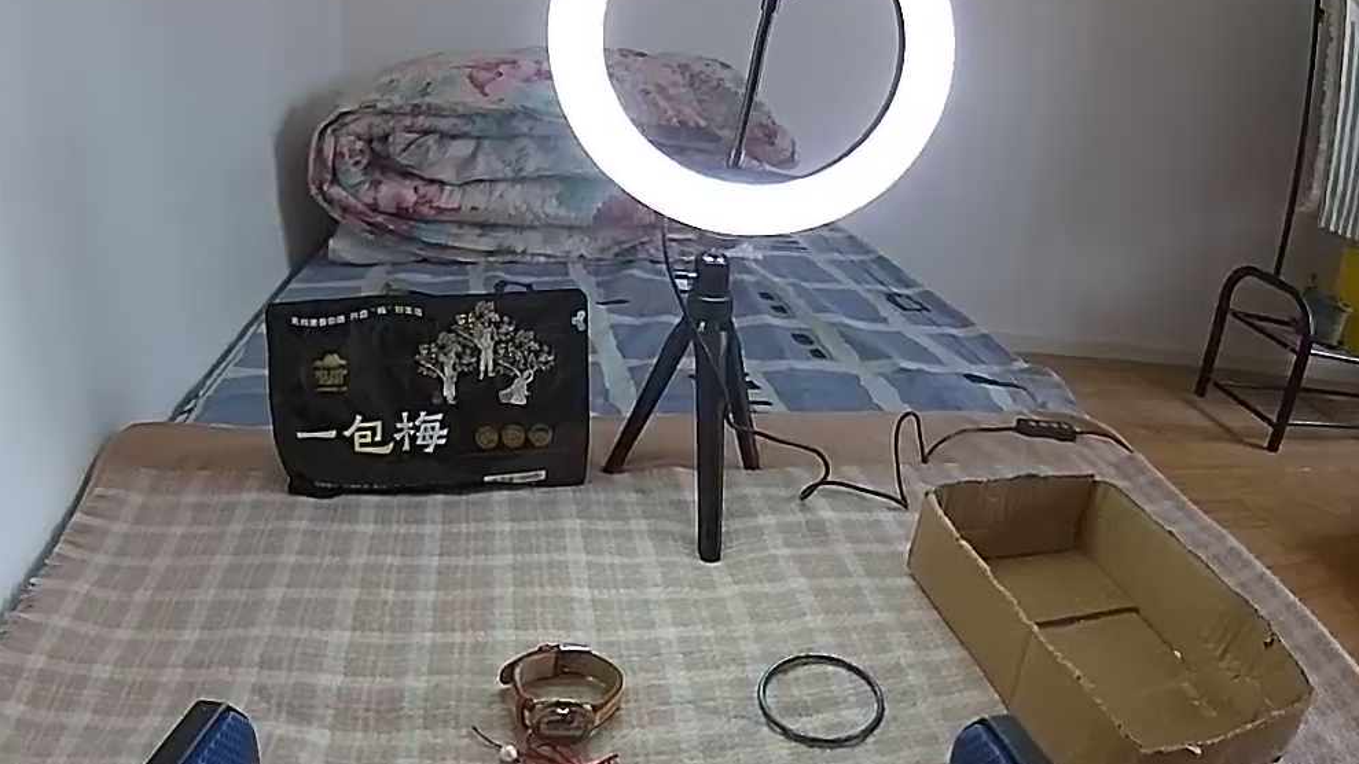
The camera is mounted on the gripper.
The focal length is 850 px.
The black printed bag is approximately 14.4 cm in width.
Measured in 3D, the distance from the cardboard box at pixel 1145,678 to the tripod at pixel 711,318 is 37.8 cm.
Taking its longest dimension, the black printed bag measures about 23.3 cm.
